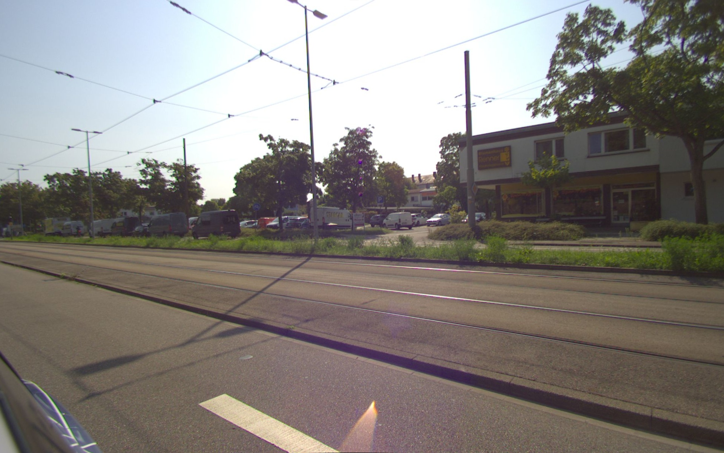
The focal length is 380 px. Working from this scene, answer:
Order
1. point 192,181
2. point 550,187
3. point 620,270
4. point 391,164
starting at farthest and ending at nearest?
point 391,164 > point 192,181 > point 550,187 > point 620,270

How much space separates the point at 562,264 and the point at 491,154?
1952cm

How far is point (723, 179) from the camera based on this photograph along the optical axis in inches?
831

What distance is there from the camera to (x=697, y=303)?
18.3ft

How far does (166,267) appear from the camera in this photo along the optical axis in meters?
13.6

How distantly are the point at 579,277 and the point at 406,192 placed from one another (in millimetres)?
49096

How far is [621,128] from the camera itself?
22.6 metres

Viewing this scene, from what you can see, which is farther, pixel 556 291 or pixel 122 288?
pixel 122 288

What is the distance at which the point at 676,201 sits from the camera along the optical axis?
22.4 metres

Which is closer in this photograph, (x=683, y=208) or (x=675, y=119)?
(x=675, y=119)

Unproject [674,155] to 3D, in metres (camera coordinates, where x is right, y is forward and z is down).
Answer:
(17.67, 20.93, -3.76)

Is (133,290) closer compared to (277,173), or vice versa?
(133,290)

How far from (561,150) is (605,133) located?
99.6 inches

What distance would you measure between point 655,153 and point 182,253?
26.8m

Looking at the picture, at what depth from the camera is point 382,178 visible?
5678cm

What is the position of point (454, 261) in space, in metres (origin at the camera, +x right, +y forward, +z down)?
(2.82, 10.78, 1.01)

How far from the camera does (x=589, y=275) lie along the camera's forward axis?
819 cm

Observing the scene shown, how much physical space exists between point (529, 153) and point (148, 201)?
41.3 m

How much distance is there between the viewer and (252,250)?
17115 mm

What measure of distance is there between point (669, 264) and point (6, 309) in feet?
43.9

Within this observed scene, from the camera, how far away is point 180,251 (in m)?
20.8

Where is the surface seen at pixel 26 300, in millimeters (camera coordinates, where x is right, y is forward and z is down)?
(-7181, 8188, 1584)

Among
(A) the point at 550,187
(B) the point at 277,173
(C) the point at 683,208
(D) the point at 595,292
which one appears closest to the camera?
(D) the point at 595,292
